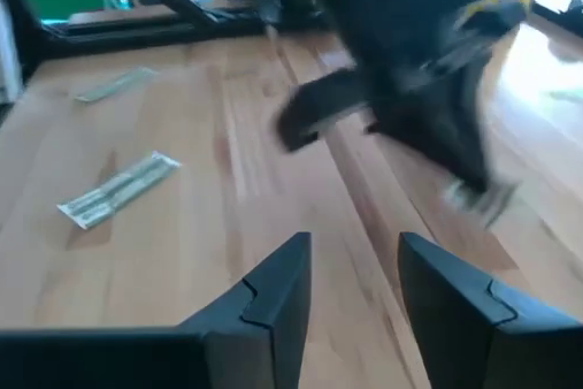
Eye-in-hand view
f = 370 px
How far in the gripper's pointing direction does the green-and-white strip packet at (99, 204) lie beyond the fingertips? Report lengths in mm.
Around 173 mm
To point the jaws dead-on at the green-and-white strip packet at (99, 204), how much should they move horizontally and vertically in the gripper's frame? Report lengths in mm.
Left: 190 mm; down: 64 mm
